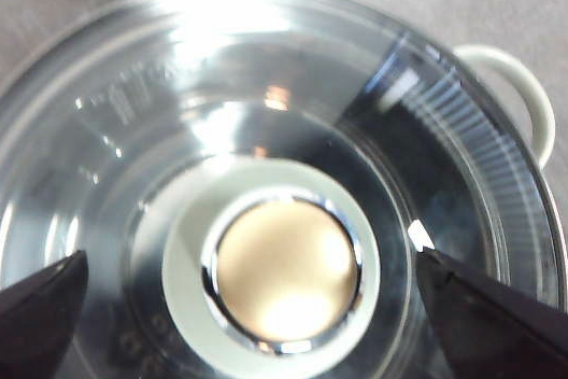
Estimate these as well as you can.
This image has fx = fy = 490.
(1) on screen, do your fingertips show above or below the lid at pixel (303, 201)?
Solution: In the photo, the fingertips are below the lid at pixel (303, 201).
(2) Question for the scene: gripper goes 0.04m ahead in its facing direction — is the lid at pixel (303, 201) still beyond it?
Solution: no
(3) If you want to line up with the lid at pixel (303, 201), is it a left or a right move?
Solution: Pretty sure it's right.
